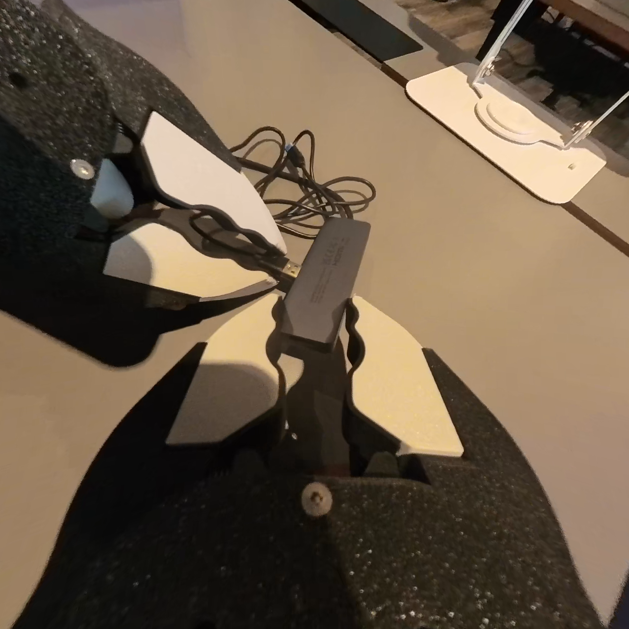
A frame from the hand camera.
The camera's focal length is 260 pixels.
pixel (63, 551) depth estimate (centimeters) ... 4.5
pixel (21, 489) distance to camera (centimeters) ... 11.9
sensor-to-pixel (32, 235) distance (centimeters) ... 8.5
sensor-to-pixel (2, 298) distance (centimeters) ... 15.0
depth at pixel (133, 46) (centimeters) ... 26.4
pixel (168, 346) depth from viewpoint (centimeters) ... 15.5
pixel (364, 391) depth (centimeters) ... 7.4
